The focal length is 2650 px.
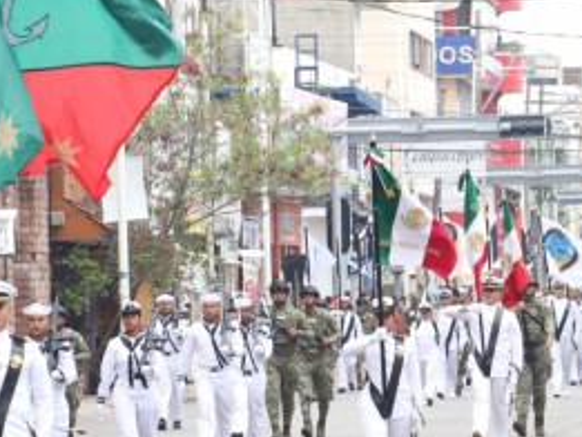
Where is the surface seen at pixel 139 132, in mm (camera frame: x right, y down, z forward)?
(-3084, -1746, 53857)

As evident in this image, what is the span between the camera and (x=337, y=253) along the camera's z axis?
2349 inches

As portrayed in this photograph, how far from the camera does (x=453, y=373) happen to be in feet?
159

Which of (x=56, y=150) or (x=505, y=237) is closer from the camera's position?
(x=56, y=150)

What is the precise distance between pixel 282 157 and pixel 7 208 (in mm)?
7132

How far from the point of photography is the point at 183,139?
54.4m

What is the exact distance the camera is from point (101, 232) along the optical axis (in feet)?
176

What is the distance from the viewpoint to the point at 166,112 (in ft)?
176

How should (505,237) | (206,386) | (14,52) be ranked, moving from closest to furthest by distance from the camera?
1. (14,52)
2. (206,386)
3. (505,237)

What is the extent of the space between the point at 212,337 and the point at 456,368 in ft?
64.9

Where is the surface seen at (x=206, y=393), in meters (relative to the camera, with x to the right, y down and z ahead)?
(-0.91, 1.89, 28.53)

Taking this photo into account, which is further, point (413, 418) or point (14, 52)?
point (413, 418)

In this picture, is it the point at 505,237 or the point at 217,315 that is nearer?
the point at 217,315

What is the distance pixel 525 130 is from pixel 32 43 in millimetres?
54982

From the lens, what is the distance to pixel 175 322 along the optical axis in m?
30.5

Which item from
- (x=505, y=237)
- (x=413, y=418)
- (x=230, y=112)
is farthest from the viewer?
(x=230, y=112)

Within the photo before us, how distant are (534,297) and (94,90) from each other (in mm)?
16410

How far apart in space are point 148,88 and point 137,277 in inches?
1378

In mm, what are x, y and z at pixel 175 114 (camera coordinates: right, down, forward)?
(-2357, -2107, 53837)

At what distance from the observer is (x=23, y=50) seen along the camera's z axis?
56.9ft

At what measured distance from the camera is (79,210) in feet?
176

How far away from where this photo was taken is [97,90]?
17.9 metres

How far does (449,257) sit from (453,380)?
17952 mm
